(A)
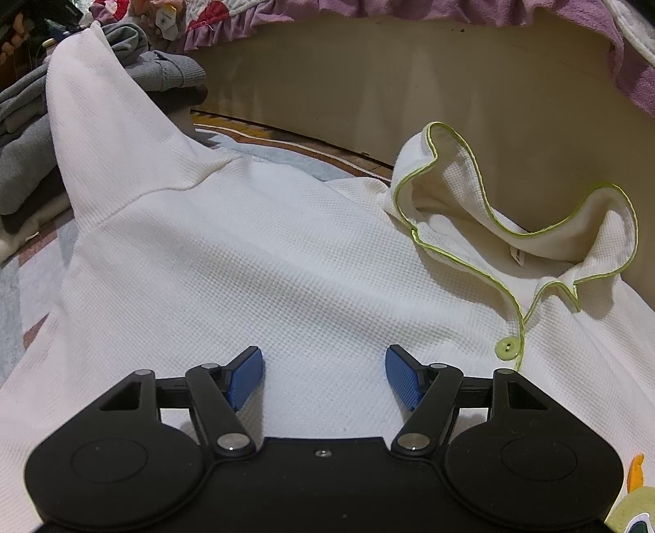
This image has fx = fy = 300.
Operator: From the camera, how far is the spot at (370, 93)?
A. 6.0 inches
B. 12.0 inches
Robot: B
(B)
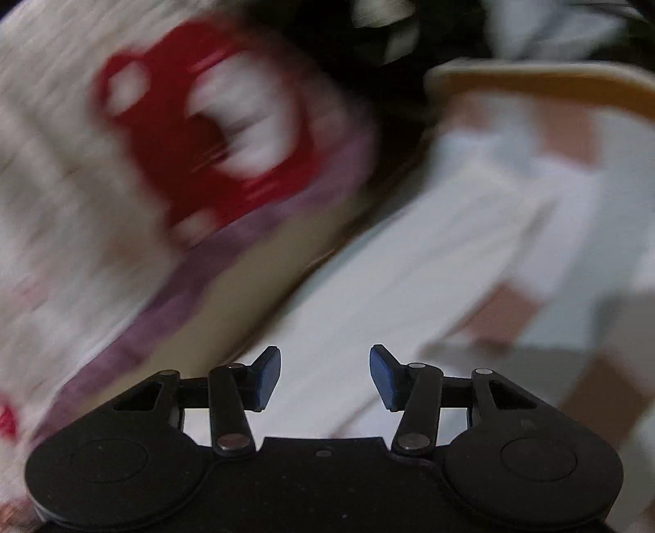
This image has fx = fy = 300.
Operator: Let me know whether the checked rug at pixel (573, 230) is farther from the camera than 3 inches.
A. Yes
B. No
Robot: A
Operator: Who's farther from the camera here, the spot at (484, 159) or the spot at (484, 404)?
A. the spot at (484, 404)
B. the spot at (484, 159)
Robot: B
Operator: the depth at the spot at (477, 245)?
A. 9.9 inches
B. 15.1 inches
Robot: A
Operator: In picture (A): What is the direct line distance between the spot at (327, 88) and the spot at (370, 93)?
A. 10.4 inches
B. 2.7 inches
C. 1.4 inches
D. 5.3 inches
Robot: B
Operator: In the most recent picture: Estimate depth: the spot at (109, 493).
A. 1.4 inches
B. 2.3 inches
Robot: A
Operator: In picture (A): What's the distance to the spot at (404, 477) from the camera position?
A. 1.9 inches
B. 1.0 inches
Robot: A
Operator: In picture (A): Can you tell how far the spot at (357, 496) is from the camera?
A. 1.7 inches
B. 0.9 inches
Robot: A
